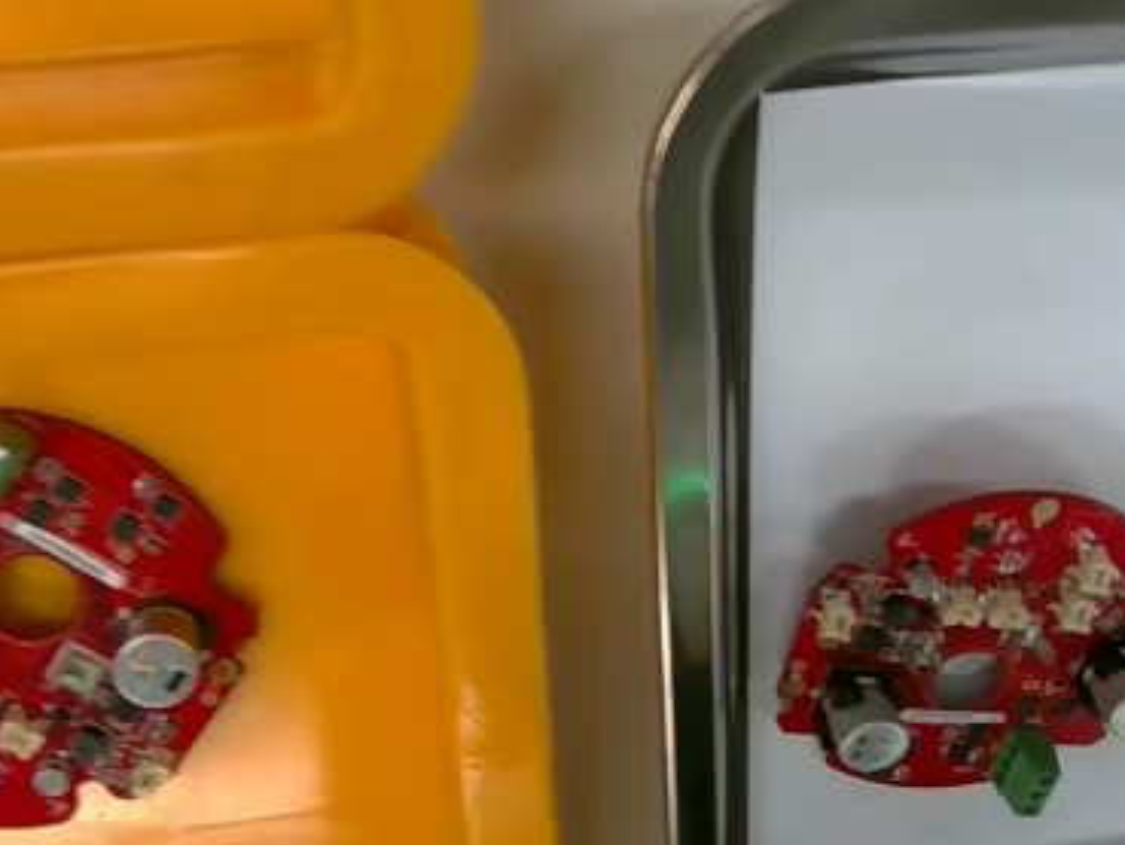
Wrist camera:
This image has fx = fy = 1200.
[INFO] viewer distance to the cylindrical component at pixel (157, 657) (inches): 9
